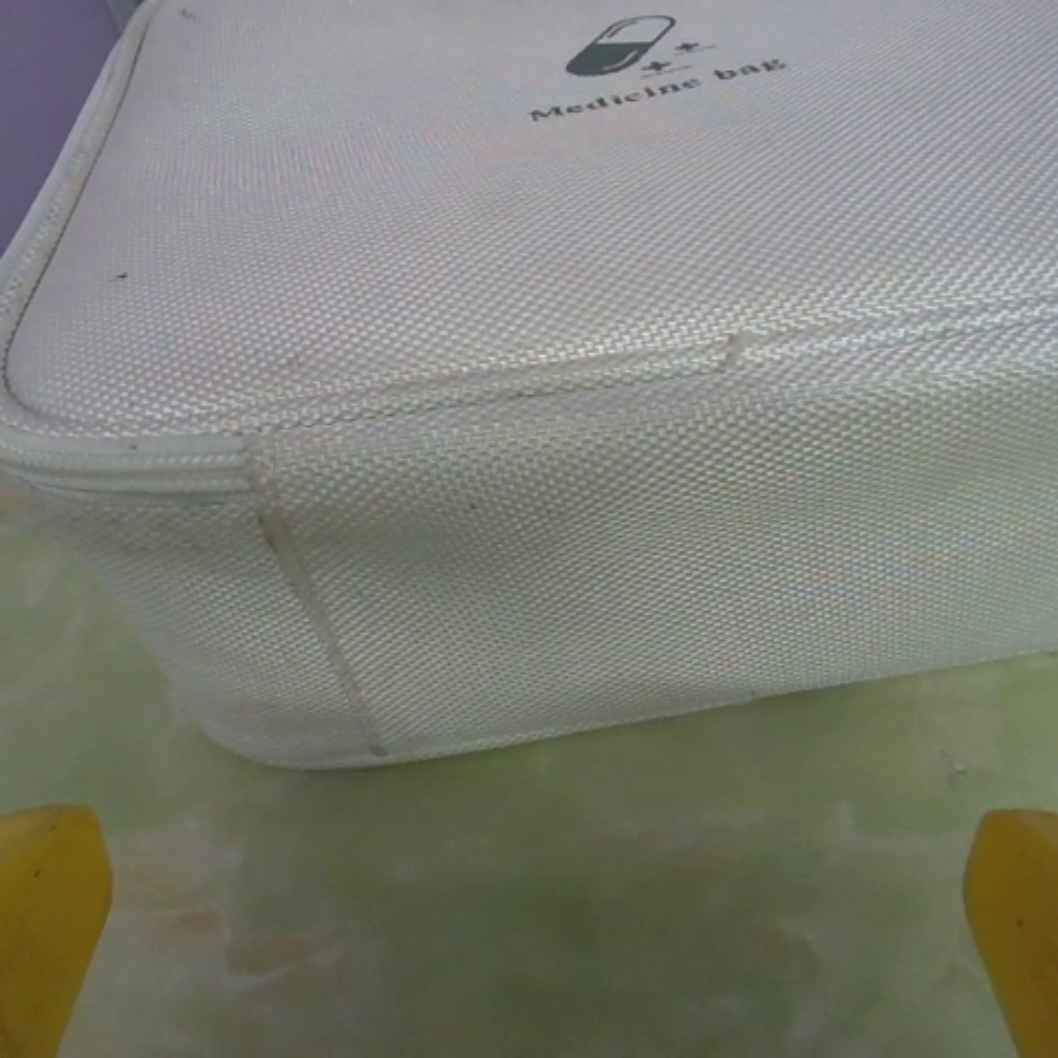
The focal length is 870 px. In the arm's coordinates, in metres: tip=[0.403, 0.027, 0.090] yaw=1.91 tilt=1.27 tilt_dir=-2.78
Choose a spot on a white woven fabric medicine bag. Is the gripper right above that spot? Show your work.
White woven fabric medicine bag: pixel (591, 397)
Where the gripper would land: (573, 996)
Offset right in the picture ≈ 0.008 m
Offset up in the picture ≈ 0.052 m
Picture right, in the arm's axes = (cos(yaw), sin(yaw)) = (cos(1.91), sin(1.91)) = (-0.333, 0.943)
Picture up, in the arm's axes = (-sin(yaw), cos(yaw)) = (-0.943, -0.333)
Move = offset right × picture right + offset up × picture up = 0.008 × (-0.333, 0.943) + 0.052 × (-0.943, -0.333) = (-0.052, -0.010) m
Target = tip + move = (0.403, 0.027) + (-0.052, -0.010) = (0.351, 0.017) m
Length of the move = √((-0.052)² + (-0.010)²) = 0.053 m
Lined up (within 0.02 m)? 0.053 ≥ 0.02, so no
